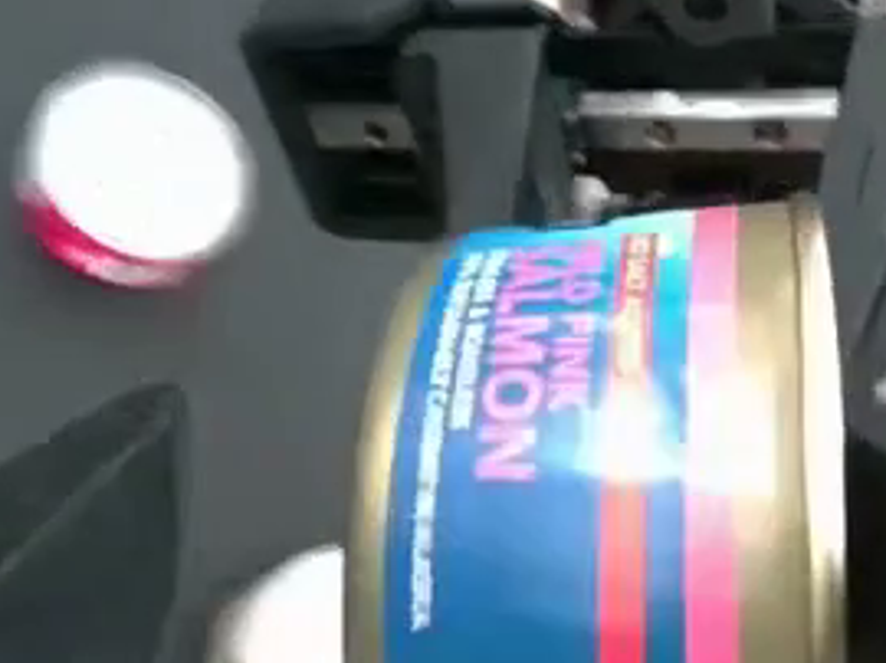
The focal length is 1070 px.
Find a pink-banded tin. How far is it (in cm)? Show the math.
Pixel: (136, 169)
Edges: (28, 137), (243, 217)
Apparent size = √((243 − 28)² + (217 − 137)²) = 229 px
Real size ≈ 8.9 cm
Depth = focal length × real size / apparent size = 1070 × 8.9 / 229 = 41.6 cm
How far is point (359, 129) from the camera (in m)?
0.24
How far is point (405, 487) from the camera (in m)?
0.09
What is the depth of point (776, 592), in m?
0.08
